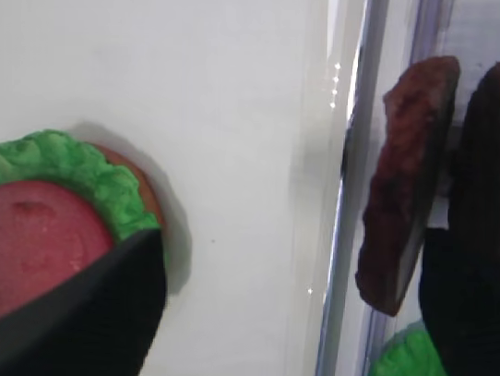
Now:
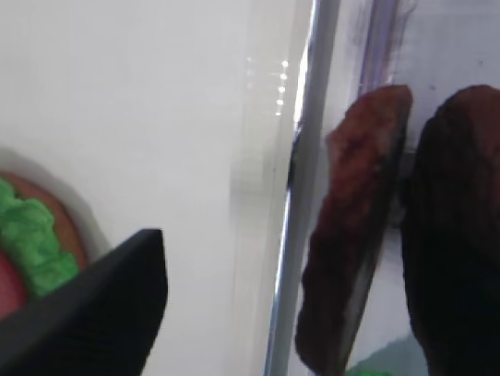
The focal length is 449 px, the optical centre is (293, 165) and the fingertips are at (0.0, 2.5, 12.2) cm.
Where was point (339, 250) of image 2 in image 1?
[397, 189]
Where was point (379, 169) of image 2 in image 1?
[432, 120]
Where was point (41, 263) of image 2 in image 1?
[128, 222]
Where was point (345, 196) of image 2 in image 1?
[401, 143]
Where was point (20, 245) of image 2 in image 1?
[110, 206]
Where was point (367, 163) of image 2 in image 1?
[421, 115]
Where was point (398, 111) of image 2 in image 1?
[447, 77]
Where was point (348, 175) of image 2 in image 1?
[404, 125]
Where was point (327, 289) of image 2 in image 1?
[386, 223]
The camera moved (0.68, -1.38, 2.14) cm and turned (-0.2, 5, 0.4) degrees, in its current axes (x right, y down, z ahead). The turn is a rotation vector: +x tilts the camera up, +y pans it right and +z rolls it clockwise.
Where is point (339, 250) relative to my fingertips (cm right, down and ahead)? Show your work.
Same point in image 1: (397, 189)
Lens distortion: small
Corrected for the turn = (397, 189) rotated by (0.2, -5, -0.4) degrees = (357, 186)
Disparity in y = 186 - 250 = -64 px
Pixels from centre = 186 - 165 = 21 px
Depth = (focal length × move down - pixels from centre × move ahead) / disparity = (449 × (-1.38) - 21 × 2.14) / (-64) = (-619.62 - 44.94) / (-64) = -664.56 / (-64) = 10.4 cm
Right of the camera = (x - centre x) × depth / focal length = (339 - 293) × 10.4 / 449 = 1.1 cm
Down from the camera = (y - centre y) × depth / focal length = (250 - 165) × 10.4 / 449 = 2.0 cm
Offset = (right, down, depth) - fingertips = (1.1, 2.0, 10.4) - (0.0, 2.5, 12.2) = (1.1, -0.5, -1.8) cm
Is that point where the fingertips would close? maybe
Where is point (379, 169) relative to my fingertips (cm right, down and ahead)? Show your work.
Same point in image 1: (432, 120)
Lens distortion: small
Corrected for the turn = (432, 120) rotated by (0.2, -5, -0.4) degrees = (390, 119)
Disparity in y = 119 - 169 = -50 px
Pixels from centre = 119 - 165 = -46 px
Depth = (focal length × move down - pixels from centre × move ahead) / disparity = (449 × (-1.38) - (-46) × 2.14) / (-50) = (-619.62 - (-98.44)) / (-50) = -521.18 / (-50) = 10.4 cm
Right of the camera = (x - centre x) × depth / focal length = (379 - 293) × 10.4 / 449 = 2.0 cm
Down from the camera = (y - centre y) × depth / focal length = (169 - 165) × 10.4 / 449 = 0.1 cm
Offset = (right, down, depth) - fingertips = (2.0, 0.1, 10.4) - (0.0, 2.5, 12.2) = (2.0, -2.4, -1.8) cm
Is that point where the fingertips would close? no
